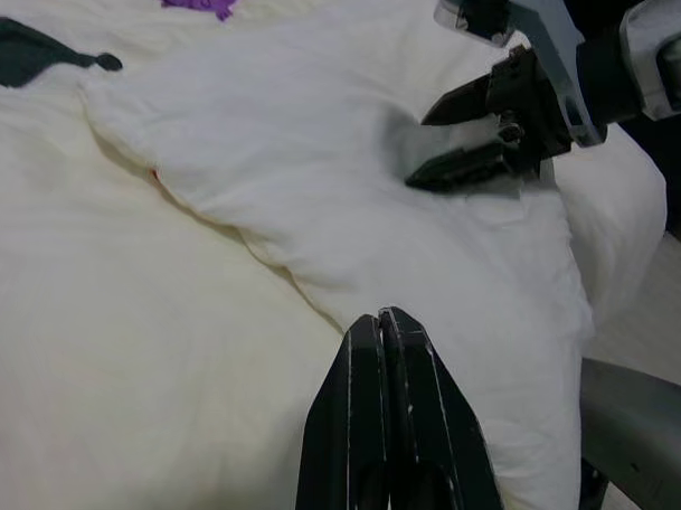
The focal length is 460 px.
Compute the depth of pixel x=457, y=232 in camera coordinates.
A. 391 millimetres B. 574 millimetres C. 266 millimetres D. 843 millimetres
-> C
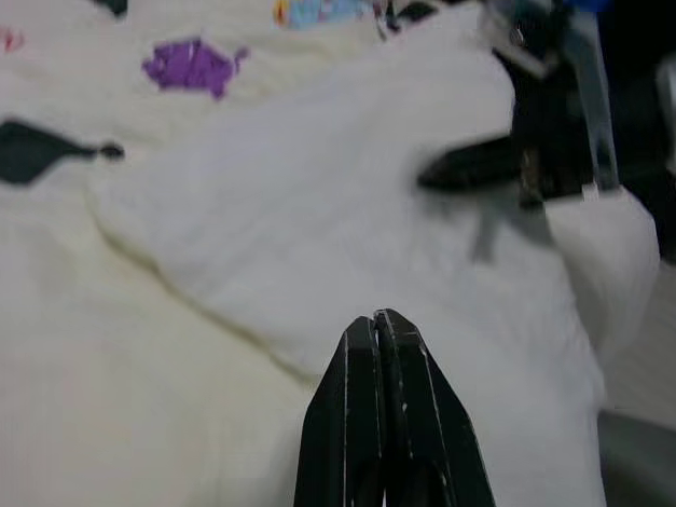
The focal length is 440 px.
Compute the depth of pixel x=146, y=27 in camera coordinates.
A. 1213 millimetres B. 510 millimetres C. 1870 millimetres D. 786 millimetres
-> B
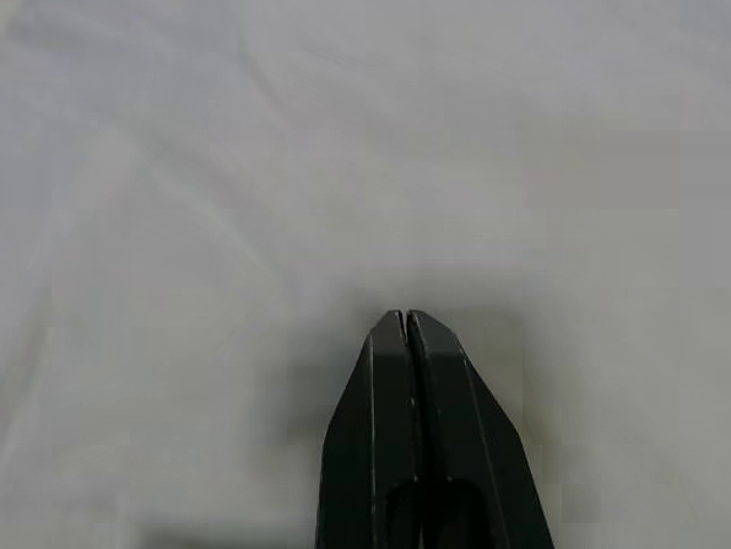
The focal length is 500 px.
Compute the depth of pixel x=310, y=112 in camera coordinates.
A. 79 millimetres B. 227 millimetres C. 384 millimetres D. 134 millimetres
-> D
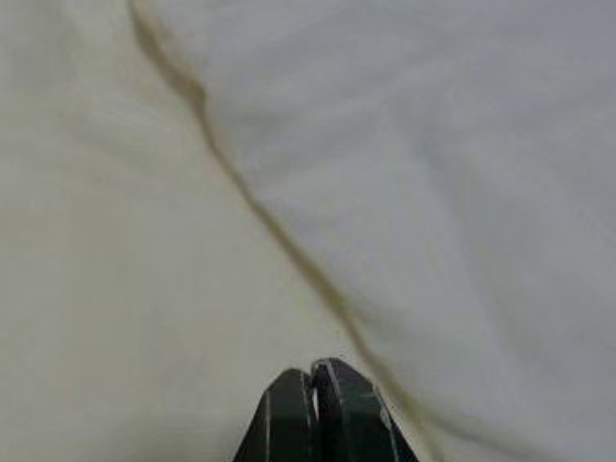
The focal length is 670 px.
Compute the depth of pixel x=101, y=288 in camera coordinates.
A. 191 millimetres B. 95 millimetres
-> A
